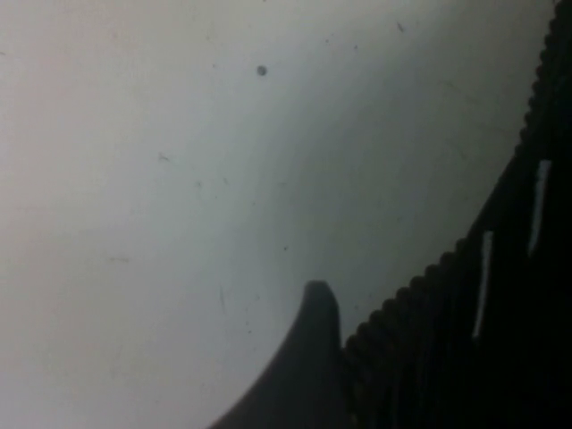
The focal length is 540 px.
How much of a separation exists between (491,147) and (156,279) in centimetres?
12.5

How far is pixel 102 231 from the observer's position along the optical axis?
0.199 meters

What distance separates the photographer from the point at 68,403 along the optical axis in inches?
8.50

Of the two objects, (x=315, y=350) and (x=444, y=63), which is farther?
(x=444, y=63)

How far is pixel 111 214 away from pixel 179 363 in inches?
2.45

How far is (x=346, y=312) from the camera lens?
7.59 inches

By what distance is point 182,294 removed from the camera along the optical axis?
200mm

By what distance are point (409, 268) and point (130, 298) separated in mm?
103

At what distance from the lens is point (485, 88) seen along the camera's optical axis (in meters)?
0.172

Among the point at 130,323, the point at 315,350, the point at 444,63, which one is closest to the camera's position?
the point at 315,350

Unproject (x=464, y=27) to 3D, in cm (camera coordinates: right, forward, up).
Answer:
(5.8, 17.0, 6.0)

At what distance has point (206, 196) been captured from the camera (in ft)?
0.626

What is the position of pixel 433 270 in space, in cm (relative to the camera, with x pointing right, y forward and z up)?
(5.3, 18.5, -1.7)

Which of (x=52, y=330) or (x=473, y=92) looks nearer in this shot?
(x=473, y=92)

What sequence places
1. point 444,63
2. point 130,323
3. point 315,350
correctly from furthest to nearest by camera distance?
point 130,323
point 444,63
point 315,350

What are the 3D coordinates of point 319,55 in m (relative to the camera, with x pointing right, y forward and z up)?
(0.013, 0.177, 0.054)

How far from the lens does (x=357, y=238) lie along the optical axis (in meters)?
0.187

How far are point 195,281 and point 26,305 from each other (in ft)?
0.223

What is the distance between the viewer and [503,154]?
0.575 ft

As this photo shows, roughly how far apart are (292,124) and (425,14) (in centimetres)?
5.4

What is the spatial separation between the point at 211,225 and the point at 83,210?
48mm

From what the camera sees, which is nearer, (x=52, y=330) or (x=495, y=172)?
(x=495, y=172)

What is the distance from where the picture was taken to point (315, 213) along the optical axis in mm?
187
